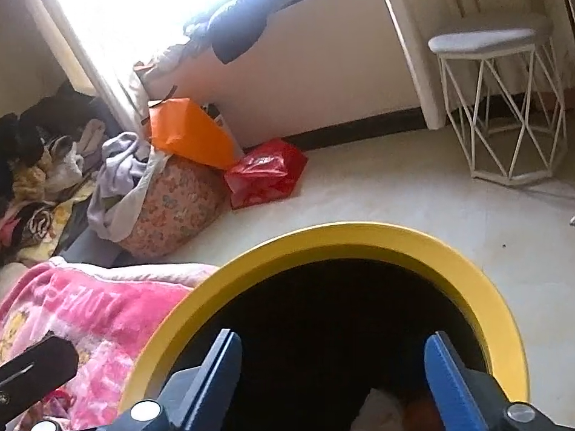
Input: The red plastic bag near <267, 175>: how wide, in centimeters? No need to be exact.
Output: 36 centimeters.
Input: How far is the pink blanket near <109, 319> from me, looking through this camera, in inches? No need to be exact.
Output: 15 inches.
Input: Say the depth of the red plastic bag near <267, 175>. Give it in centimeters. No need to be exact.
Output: 148 centimeters.
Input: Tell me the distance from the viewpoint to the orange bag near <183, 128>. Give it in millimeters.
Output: 1420 millimeters.
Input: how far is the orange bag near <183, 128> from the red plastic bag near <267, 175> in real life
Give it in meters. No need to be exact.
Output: 0.42 meters.
